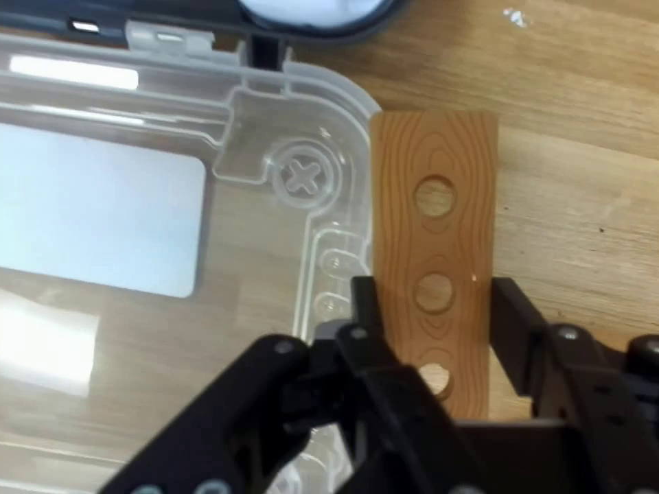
Input: Say how far point <18, 328> is from point <512, 303>. Give it in meters.
Output: 0.235 m
Input: Need depth of point <512, 303> from the camera. Give it in meters.
Output: 0.145 m
Input: Which of point <614, 90> and point <18, 328> is at the front, depth-wise?
Output: point <614, 90>
Input: Please tell me whether point <405, 224> or point <45, 269> is farther from the camera.
Output: point <45, 269>
Input: From where the camera is, is point <125, 261> the more distant one compared to point <587, 33>?
Output: yes
Input: what is distance between point <45, 269> and point <614, 90>
Give it in meters.
Output: 0.271 m
